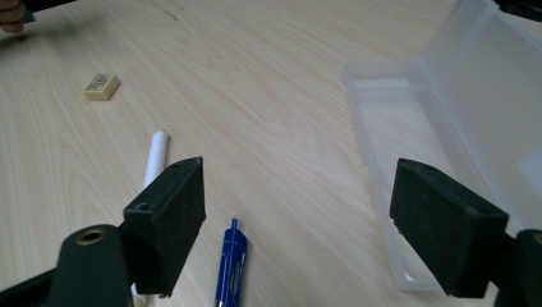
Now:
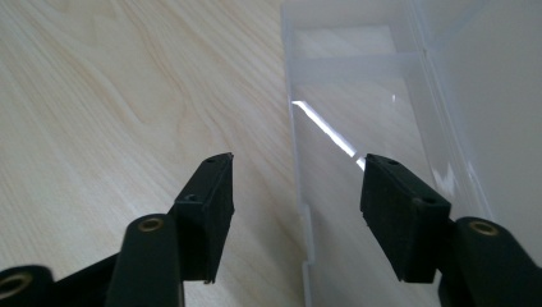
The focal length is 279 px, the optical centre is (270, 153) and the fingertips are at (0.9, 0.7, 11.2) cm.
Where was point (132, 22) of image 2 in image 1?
[251, 74]
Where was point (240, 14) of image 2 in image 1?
[317, 71]
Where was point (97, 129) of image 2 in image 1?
[237, 123]
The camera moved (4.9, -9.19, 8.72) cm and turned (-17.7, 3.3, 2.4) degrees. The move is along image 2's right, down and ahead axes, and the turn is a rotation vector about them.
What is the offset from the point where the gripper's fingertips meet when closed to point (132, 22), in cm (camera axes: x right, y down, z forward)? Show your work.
In image 1: (251, 74)
Lens distortion: small
Without the rotation = (251, 74) rotated by (17.7, -3.3, -2.4) degrees = (225, -31)
Shift in x = 225 − 132 = 93 px
Pixels from centre = 225 − 270 = -45 px
Depth = (focal length × move right − pixels from centre × move ahead) / shift = (279 × 4.9 − (-45) × 8.72) / 93 = (1367.1 − (-392.4)) / 93 = 1759.5 / 93 = 18.9 cm
Right of the camera ≈ -9.5 cm
Down from the camera ≈ -9.0 cm
Offset = (right, down, depth) − fingertips = (-9.5, -9.0, 18.9) − (0.9, 0.7, 11.2) = (-10.4, -9.7, 7.7) cm
If I closed now, would that point be between the fingertips? no
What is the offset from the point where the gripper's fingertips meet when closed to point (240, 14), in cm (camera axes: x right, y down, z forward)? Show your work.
In image 1: (317, 71)
Lens distortion: small
Without the rotation = (317, 71) rotated by (17.7, -3.3, -2.4) degrees = (301, -36)
Shift in x = 301 − 240 = 61 px
Pixels from centre = 301 − 270 = 31 px
Depth = (focal length × move right − pixels from centre × move ahead) / shift = (279 × 4.9 − 31 × 8.72) / 61 = (1367.1 − 270.32) / 61 = 1096.78 / 61 = 18.0 cm
Right of the camera = (x − centre x) × depth / focal length = (240 − 270) × 18.0 / 279 = -1.9 cm
Down from the camera = (y − centre y) × depth / focal length = (14 − 153) × 18.0 / 279 = -9.0 cm
Offset = (right, down, depth) − fingertips = (-1.9, -9.0, 18.0) − (0.9, 0.7, 11.2) = (-2.8, -9.7, 6.8) cm
If I closed now, would that point be between the fingertips? no
